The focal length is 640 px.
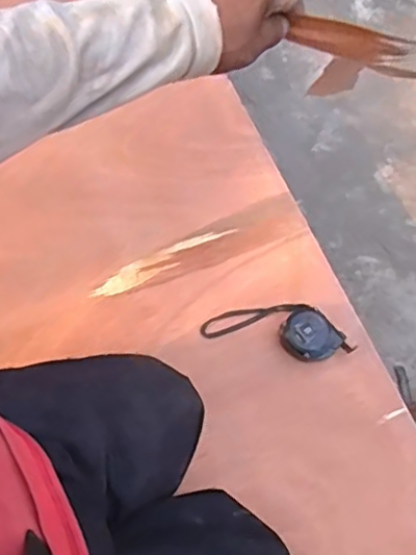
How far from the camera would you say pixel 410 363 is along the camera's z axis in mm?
947

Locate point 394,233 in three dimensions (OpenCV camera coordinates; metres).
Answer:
(0.287, -0.067, 1.011)

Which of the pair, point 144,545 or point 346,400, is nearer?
point 144,545

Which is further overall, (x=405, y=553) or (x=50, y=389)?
(x=405, y=553)

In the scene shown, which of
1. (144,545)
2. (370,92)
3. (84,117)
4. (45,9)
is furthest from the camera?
(370,92)

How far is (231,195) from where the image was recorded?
0.85m

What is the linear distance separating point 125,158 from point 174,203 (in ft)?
0.28

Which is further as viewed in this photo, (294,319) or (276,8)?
(294,319)

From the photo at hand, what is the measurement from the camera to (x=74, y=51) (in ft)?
1.29

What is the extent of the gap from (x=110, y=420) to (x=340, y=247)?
560 mm

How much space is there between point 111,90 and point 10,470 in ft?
0.91

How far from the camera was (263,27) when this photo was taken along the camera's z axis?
0.48 metres

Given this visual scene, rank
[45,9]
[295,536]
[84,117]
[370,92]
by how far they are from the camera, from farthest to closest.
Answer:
[370,92], [295,536], [84,117], [45,9]

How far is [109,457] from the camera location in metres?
0.54

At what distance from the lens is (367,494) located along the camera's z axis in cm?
72.6

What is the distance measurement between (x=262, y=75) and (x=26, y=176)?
451 millimetres

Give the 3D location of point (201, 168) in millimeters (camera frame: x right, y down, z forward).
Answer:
(-9, -143, 855)

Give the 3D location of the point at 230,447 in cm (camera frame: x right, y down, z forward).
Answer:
(2.6, 19.6, 73.8)

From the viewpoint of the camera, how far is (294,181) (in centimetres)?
101.8

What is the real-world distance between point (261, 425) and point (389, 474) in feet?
0.51

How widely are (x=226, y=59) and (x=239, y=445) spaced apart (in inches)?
17.47

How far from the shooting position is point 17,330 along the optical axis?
764 mm

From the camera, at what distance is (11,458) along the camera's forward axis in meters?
0.46
